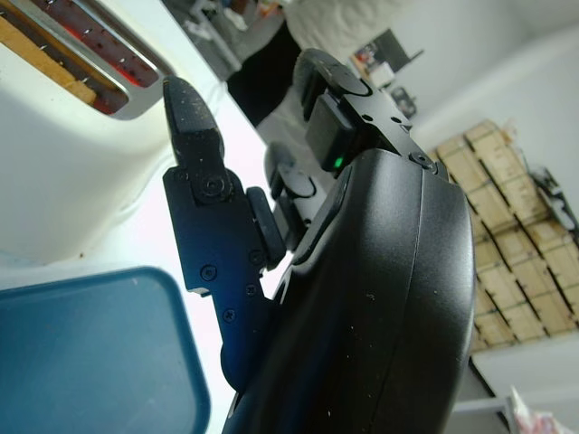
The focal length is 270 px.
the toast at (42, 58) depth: 15 cm.
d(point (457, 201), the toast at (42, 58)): 21 cm.
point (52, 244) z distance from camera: 20 cm.
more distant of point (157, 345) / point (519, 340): Point (519, 340).
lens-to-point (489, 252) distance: 283 cm.
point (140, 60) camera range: 19 cm.
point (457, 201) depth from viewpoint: 8 cm.
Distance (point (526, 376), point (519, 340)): 37 cm.
